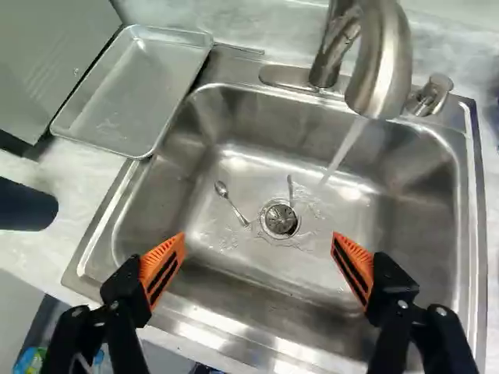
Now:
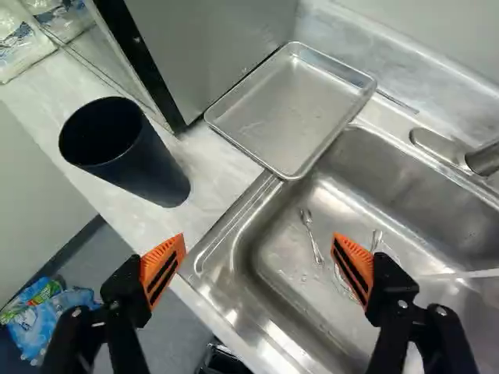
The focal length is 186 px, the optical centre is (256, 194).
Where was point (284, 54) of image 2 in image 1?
[124, 41]
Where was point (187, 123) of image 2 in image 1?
[33, 143]
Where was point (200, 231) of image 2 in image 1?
[76, 239]
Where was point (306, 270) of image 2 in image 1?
[235, 237]
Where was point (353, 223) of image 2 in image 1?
[266, 177]
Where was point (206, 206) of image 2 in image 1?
[77, 215]
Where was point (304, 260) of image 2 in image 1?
[231, 229]
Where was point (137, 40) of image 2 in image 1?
out of view
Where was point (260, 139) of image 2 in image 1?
[116, 131]
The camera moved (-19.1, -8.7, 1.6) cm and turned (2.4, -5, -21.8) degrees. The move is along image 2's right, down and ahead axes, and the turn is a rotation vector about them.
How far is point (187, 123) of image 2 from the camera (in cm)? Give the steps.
In image 1: (33, 143)
Lens distortion: too large to triangulate
Estimated depth: about 35.4 cm
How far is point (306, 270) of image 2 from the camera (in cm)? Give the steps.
In image 1: (235, 237)
Lens distortion: small
Corrected for the turn = (235, 237) rotated by (-2.4, 5, 21.8) degrees = (235, 237)
Disparity in x = 235 - 306 = -71 px
Pixels from centre = 235 - 256 = -21 px
Depth = (focal length * move right - pixels from centre * move ahead) / disparity = (186 * (-19.1) - (-21) * 1.6) / (-71) = (-3552.6 - (-33.6)) / (-71) = -3519 / (-71) = 49.6 cm
